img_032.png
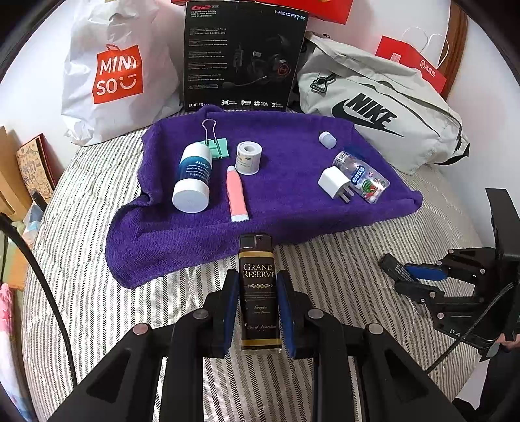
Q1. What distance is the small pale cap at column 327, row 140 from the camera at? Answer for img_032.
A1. It's about 287 mm away.

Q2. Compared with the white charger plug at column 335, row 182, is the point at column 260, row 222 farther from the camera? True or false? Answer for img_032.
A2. False.

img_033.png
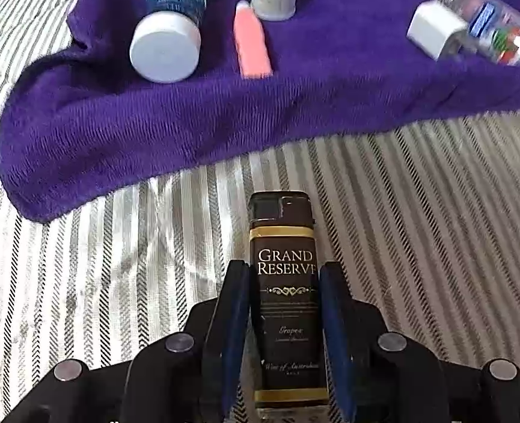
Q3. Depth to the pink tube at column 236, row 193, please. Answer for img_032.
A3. I'd say 201 mm.

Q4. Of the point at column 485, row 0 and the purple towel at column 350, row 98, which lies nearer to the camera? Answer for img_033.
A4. The purple towel at column 350, row 98 is closer to the camera.

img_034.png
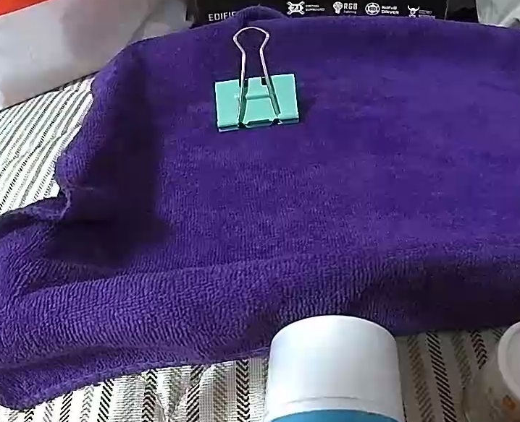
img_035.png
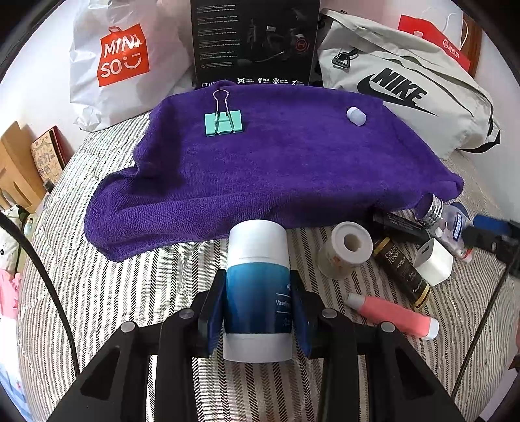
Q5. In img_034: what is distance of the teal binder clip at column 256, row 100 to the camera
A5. Maybe 227 mm.

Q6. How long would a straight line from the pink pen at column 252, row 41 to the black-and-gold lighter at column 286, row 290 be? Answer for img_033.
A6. It's about 134 mm.

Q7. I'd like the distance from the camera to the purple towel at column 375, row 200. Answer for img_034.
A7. The purple towel at column 375, row 200 sits about 180 mm away.

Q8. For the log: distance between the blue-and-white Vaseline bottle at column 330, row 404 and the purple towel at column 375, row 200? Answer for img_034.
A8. That's roughly 108 mm.

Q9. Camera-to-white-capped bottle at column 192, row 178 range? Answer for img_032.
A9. The white-capped bottle at column 192, row 178 sits about 174 mm away.

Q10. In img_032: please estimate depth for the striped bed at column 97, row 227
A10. Its depth is about 174 mm.

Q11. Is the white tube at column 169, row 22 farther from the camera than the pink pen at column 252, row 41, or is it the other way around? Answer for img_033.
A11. It's the pink pen.

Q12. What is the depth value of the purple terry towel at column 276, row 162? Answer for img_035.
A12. Around 180 mm.

